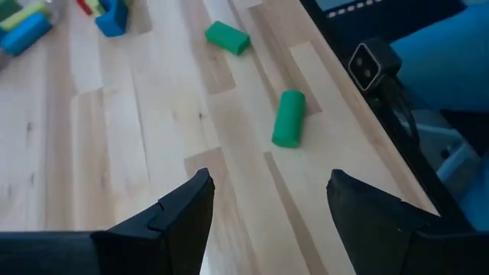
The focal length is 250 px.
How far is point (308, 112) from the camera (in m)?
0.30
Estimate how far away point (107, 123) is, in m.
0.32
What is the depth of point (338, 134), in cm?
28.7
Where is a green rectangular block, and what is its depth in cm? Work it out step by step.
Pixel: (228, 37)
Opposite edges: (207, 28), (248, 47)
Span in pixels = sqrt((248 - 207)**2 + (47 - 28)**2) = 45 px
Real span ~ 6.6 cm
Distance = focal length * real span / span in pixels = 250 * 6.6 / 45 = 36.7 cm
